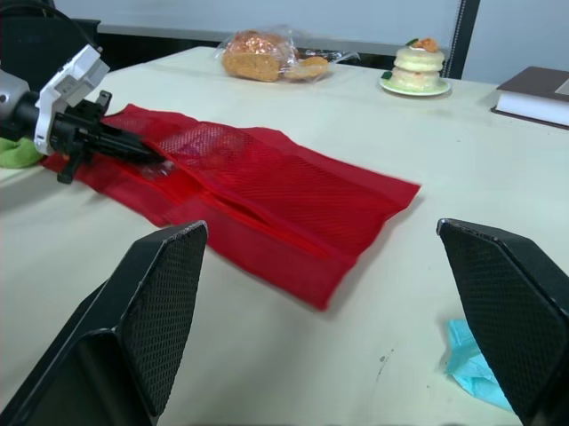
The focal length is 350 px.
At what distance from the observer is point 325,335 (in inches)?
8.91

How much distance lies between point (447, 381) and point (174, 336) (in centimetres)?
18.5

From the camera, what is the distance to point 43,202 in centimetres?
35.7

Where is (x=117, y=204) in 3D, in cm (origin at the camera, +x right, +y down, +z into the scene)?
(-16.8, -1.0, 34.5)

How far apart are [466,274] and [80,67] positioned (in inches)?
13.53

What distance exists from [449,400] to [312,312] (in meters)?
0.095

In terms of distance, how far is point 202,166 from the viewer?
360mm

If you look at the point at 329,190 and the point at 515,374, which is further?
the point at 329,190

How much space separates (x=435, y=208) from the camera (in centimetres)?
32.9

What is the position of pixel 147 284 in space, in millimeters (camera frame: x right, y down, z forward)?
(-26, 13, 64)

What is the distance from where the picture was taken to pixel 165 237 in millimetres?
78

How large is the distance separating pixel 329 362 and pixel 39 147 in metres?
0.327

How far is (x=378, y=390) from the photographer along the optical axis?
0.195 meters

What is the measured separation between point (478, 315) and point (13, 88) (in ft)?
1.333

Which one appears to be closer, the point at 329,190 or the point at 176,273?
the point at 176,273

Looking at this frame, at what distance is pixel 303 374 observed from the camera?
0.203 m

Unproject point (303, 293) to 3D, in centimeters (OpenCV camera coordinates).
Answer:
(1.3, 5.7, 24.8)

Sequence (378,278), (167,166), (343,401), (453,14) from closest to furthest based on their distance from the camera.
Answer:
(343,401) < (378,278) < (167,166) < (453,14)

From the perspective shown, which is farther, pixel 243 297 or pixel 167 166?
pixel 167 166

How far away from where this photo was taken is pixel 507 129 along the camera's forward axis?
48.4 cm

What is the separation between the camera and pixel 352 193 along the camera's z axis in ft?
1.082

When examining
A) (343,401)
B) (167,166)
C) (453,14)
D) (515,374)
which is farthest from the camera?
(453,14)

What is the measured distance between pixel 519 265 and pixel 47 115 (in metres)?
0.378
